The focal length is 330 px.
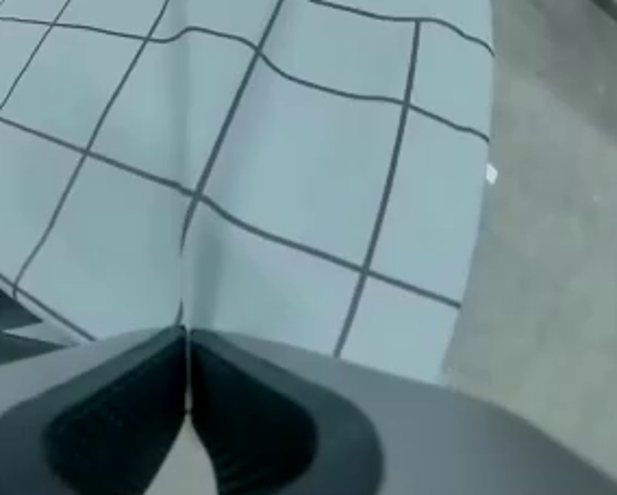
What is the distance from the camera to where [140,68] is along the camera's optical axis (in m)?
0.12

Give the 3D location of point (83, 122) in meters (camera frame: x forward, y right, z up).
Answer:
(0.111, -0.094, 0.052)

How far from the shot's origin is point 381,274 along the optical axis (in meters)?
0.14

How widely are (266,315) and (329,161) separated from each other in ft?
0.21

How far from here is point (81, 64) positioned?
4.37 inches

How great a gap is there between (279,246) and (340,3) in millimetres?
118

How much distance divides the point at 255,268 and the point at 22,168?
113 mm

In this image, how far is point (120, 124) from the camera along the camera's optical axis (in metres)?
0.11

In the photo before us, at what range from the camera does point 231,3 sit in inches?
4.93

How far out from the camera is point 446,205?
0.14 metres

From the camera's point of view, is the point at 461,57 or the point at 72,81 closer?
the point at 72,81

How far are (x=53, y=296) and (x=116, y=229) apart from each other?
0.137ft

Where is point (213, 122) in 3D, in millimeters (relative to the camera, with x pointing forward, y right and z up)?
(123, -37, 51)

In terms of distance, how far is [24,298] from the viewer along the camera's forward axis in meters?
0.11

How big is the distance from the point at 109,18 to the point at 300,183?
0.12 metres

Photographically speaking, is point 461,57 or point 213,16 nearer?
point 213,16

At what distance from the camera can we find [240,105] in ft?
0.41

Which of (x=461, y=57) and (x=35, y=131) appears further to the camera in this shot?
(x=461, y=57)

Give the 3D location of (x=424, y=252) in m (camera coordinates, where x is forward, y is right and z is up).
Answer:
(0.142, 0.048, -0.003)

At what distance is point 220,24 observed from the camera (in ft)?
0.41

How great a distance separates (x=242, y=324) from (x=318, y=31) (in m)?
0.13
